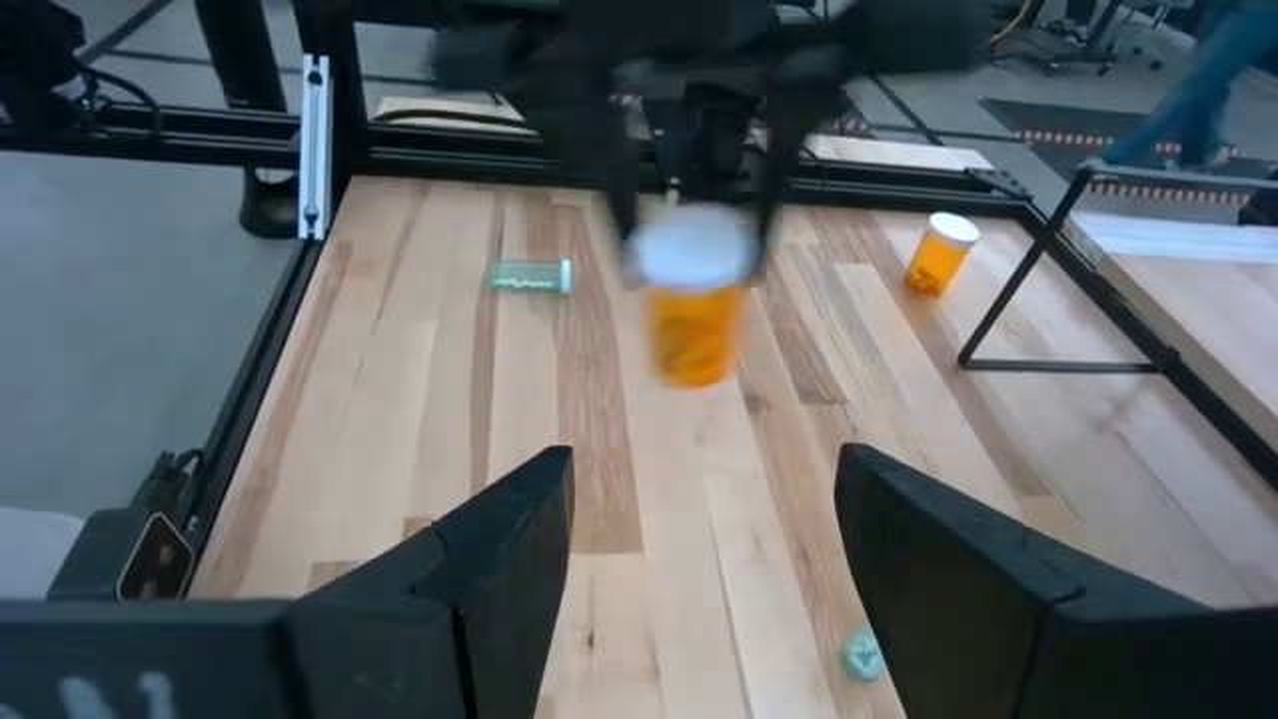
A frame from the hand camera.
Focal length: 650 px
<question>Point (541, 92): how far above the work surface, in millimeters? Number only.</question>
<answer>240</answer>
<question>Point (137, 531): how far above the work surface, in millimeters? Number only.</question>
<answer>54</answer>
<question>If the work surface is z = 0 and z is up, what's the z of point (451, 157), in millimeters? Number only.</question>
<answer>16</answer>
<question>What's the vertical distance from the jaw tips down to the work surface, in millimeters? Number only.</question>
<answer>247</answer>
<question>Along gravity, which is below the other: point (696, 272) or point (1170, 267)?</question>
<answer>point (1170, 267)</answer>
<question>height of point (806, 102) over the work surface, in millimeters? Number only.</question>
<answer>253</answer>
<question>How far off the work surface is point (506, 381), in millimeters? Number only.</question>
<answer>0</answer>
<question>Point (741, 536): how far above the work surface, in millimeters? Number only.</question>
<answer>0</answer>
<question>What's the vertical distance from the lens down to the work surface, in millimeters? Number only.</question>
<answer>333</answer>
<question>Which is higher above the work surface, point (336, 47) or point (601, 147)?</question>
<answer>point (601, 147)</answer>
